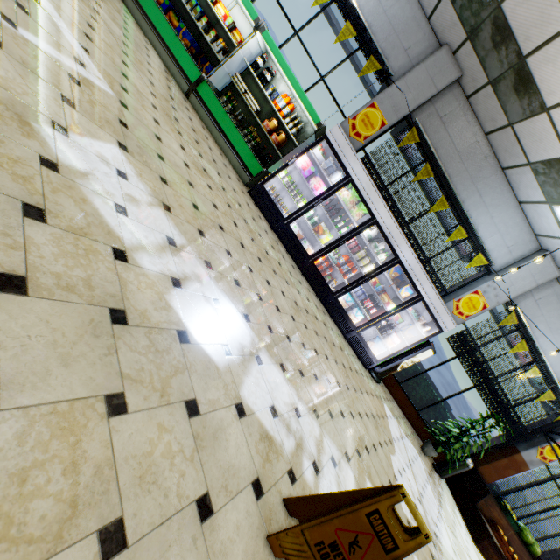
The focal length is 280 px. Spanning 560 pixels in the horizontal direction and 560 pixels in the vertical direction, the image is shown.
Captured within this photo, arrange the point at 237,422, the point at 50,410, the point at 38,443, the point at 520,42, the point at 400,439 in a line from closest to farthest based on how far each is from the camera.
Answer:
the point at 38,443 < the point at 50,410 < the point at 237,422 < the point at 520,42 < the point at 400,439

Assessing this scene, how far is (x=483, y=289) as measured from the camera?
6.93 metres

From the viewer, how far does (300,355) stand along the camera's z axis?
11.3 feet

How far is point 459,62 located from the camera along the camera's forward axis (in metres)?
5.72

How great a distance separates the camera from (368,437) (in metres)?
4.06

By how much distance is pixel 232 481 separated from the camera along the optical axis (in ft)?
4.91

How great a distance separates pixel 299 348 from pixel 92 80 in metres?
3.52

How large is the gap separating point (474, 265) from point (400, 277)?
6.10 ft

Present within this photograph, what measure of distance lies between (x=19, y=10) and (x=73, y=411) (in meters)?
3.11

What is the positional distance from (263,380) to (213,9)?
730cm

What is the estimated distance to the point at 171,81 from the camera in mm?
5605

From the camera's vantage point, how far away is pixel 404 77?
19.6 feet

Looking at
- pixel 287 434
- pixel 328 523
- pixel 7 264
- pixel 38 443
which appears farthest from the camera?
pixel 287 434

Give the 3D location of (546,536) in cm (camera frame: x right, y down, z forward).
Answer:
(836, 805, 878)

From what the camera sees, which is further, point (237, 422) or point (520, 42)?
point (520, 42)

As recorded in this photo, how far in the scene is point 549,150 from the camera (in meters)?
4.99

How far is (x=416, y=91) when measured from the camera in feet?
19.7

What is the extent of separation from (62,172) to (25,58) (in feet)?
3.48

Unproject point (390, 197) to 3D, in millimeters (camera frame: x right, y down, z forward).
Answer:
(2664, -1990, 6738)

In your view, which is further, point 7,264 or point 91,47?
point 91,47

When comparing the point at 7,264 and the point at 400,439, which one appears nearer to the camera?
the point at 7,264

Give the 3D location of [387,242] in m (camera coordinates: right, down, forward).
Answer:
(2.32, -0.80, 6.06)

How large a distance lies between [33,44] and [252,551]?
11.9 feet
